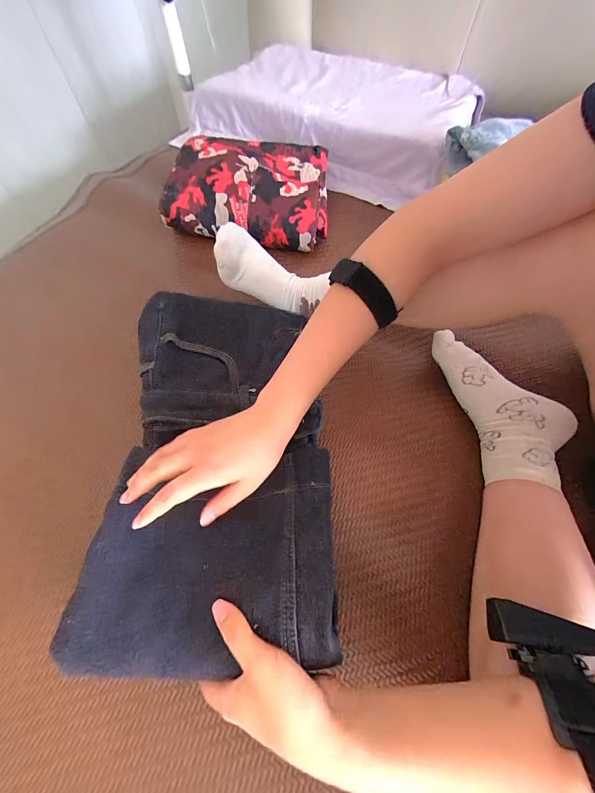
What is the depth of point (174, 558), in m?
0.301
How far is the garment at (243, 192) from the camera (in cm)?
57.2
